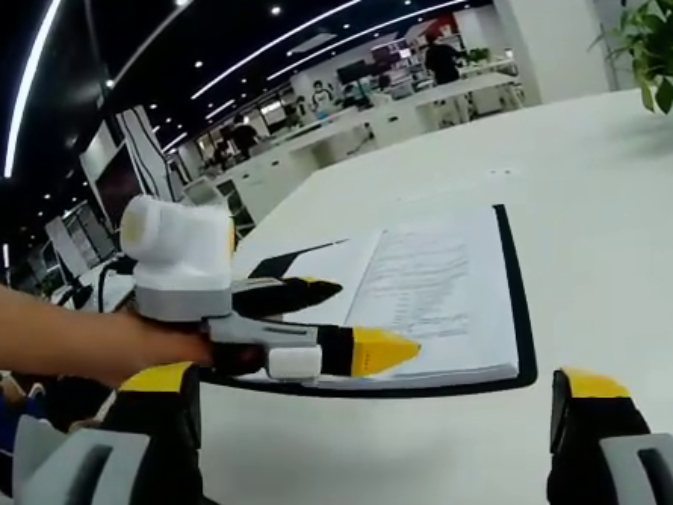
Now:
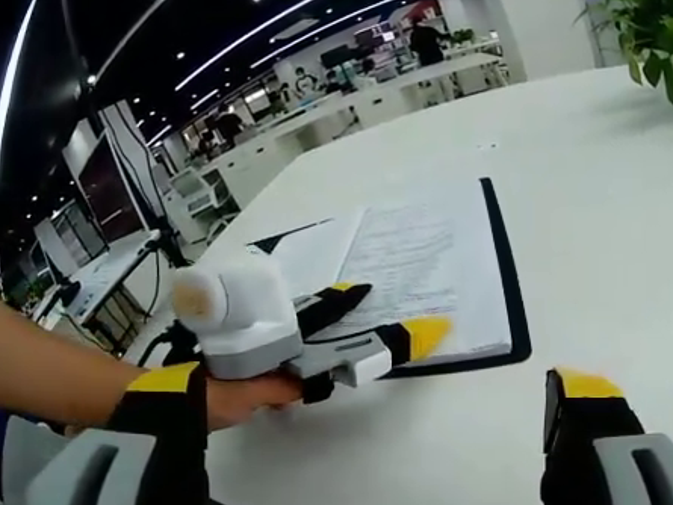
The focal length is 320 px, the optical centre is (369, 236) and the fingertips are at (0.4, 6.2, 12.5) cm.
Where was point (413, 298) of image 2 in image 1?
[427, 322]
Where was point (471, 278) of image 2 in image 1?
[483, 303]
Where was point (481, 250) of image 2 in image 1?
[493, 275]
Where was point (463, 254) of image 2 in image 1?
[476, 280]
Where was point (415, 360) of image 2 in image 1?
[426, 380]
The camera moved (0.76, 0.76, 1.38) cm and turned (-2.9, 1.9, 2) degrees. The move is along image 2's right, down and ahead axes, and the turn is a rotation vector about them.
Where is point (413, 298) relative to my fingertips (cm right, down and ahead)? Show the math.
Match in image 1: (427, 322)
Lens distortion: small
Without the rotation = (427, 322) rotated by (2.9, -1.9, -2) degrees = (418, 303)
Parallax in x = 418 - 413 = 5 px, too small to triangulate
Estimated depth ~ 29.6 cm
Right of the camera = (x - centre x) * depth / focal length = (413 - 369) * 29.6 / 320 = 4.1 cm
Down from the camera = (y - centre y) * depth / focal length = (298 - 236) * 29.6 / 320 = 5.7 cm
Offset = (right, down, depth) - fingertips = (4.1, 5.7, 29.6) - (0.4, 6.2, 12.5) = (3.7, -0.5, 17.1) cm
Is that point where the fingertips would close? no
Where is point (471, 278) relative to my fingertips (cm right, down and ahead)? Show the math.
Match in image 1: (483, 303)
Lens distortion: small
Without the rotation = (483, 303) rotated by (2.9, -1.9, -2) degrees = (472, 282)
Parallax in y = 282 - 278 = 4 px, too small to triangulate
Estimated depth ~ 28.6 cm
Right of the camera ~ 9.5 cm
Down from the camera ~ 3.8 cm
Offset = (right, down, depth) - fingertips = (9.5, 3.8, 28.6) - (0.4, 6.2, 12.5) = (9.1, -2.4, 16.1) cm
Is that point where the fingertips would close? no
